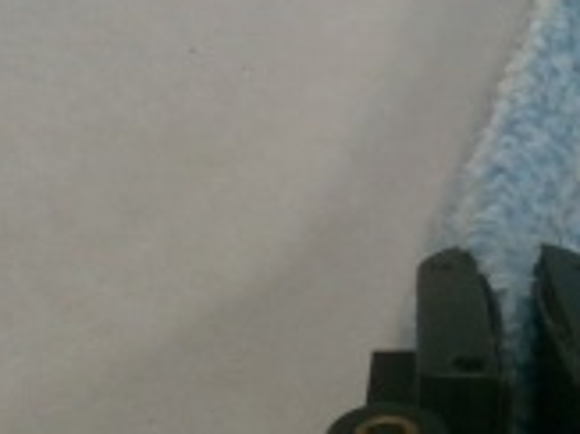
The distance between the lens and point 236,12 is 14.8 cm.
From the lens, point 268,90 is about 14.1 cm away.
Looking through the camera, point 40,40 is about 14.2 cm away.
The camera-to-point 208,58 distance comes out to 14.3 cm.
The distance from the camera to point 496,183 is 10.4 cm.
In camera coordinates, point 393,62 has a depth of 14.5 cm.
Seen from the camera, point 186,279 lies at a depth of 12.4 cm.
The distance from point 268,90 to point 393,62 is 2.4 cm.
